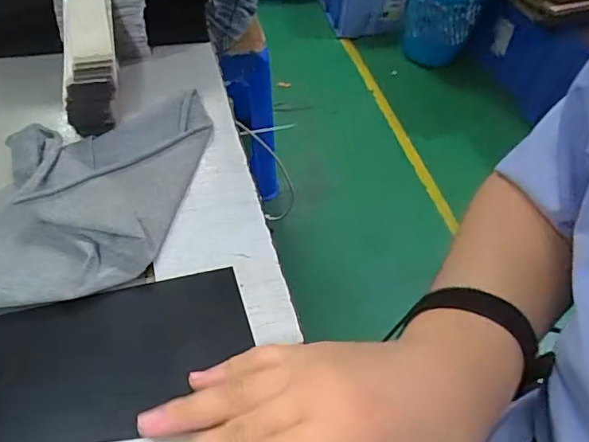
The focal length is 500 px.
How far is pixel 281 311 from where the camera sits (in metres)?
0.303

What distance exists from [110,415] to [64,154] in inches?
7.39

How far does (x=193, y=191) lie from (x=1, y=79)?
229 millimetres

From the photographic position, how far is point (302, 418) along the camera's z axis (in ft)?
0.703

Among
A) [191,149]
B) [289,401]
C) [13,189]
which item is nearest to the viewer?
[289,401]

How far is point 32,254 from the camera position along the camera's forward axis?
296mm

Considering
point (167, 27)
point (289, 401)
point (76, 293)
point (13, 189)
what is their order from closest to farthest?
1. point (289, 401)
2. point (76, 293)
3. point (13, 189)
4. point (167, 27)

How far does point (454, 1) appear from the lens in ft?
6.929

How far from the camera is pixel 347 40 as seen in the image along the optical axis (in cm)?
246.5

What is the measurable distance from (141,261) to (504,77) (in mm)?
2050

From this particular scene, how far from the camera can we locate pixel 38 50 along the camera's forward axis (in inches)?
17.48

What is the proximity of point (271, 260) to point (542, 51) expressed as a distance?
200.0 cm

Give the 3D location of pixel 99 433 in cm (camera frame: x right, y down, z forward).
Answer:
(-10.5, 11.5, 25.3)

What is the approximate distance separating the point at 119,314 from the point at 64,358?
0.040 meters

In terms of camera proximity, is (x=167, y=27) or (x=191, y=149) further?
(x=167, y=27)

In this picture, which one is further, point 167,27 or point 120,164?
point 167,27

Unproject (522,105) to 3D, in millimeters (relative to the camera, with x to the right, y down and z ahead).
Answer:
(831, -427, 2063)

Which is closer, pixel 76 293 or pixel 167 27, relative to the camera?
pixel 76 293

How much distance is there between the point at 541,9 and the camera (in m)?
1.696

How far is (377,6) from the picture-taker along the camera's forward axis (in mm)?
2523

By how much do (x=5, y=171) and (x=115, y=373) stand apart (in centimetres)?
17.7

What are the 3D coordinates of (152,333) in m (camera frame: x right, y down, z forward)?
(-0.085, 0.067, 0.288)

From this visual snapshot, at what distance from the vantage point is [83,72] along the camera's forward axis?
13.41 inches
